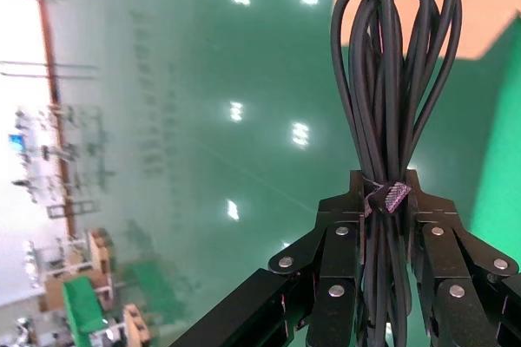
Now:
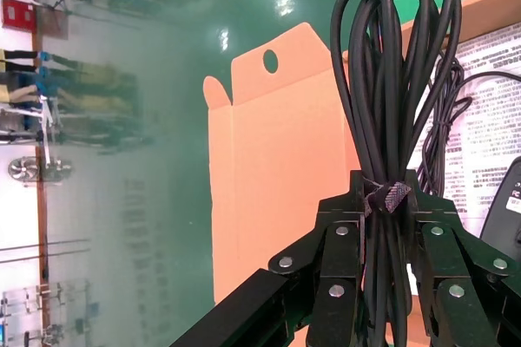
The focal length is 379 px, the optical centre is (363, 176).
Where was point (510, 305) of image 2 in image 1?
on the gripper
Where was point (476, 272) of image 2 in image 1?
on the gripper
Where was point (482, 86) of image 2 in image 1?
out of view
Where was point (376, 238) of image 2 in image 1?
moved
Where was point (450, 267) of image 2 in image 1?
on the gripper
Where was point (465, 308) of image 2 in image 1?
on the gripper
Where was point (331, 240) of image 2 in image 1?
on the gripper
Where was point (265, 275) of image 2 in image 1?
on the gripper
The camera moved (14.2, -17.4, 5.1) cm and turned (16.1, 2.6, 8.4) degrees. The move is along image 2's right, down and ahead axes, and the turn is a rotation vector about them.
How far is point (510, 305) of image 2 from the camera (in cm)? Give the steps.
Same point in image 1: it moves with the camera, so can't triangulate
Depth: about 10.0 cm
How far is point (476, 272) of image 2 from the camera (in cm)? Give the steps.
Same point in image 1: it moves with the camera, so can't triangulate
Depth: about 10.8 cm
